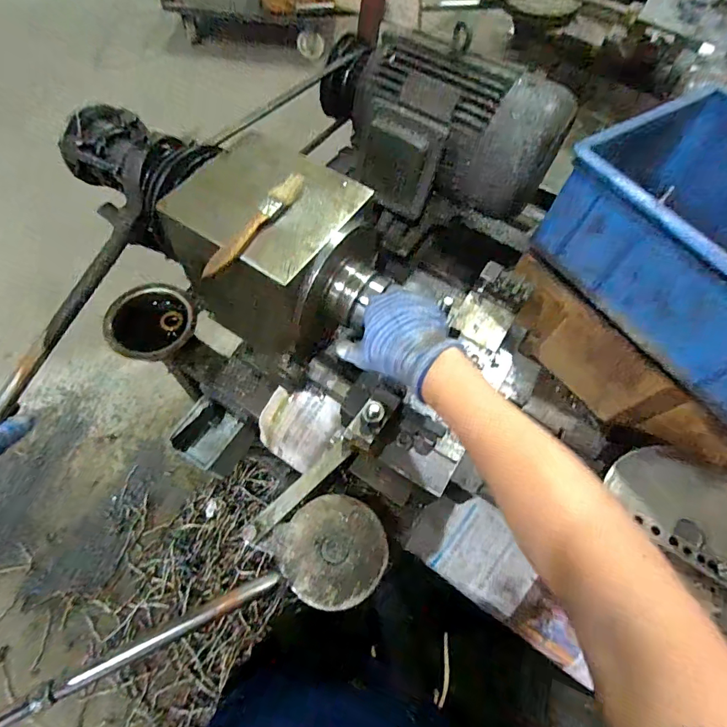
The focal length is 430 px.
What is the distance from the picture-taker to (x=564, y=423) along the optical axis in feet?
1.773

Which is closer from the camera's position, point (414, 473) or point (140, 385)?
point (414, 473)

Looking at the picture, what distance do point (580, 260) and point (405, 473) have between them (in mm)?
356

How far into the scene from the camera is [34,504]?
1196mm

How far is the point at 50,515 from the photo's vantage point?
3.915ft

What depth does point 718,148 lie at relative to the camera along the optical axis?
60.3 cm

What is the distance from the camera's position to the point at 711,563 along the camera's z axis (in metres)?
0.444

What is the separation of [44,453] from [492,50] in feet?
5.956

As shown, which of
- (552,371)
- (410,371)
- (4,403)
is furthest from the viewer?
(552,371)

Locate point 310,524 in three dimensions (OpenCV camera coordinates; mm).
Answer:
(-52, 157, 418)

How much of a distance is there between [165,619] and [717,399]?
4.133 feet

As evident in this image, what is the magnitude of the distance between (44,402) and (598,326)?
1.566 m

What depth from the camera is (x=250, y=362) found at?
0.667m

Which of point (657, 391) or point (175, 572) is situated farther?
point (175, 572)

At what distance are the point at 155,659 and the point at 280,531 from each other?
98.7 cm

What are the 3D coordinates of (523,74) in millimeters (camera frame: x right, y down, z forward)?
(219, -397, 581)

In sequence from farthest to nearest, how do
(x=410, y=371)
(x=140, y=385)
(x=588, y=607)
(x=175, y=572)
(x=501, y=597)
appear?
(x=140, y=385), (x=175, y=572), (x=501, y=597), (x=410, y=371), (x=588, y=607)

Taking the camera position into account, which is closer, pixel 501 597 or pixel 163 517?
pixel 501 597

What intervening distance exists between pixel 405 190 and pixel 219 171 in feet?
0.948

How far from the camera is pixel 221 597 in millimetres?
1121

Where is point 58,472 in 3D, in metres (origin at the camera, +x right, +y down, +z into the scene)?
(-0.914, 0.323, 1.253)

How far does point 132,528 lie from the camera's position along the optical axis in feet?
3.923

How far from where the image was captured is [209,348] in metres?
0.689
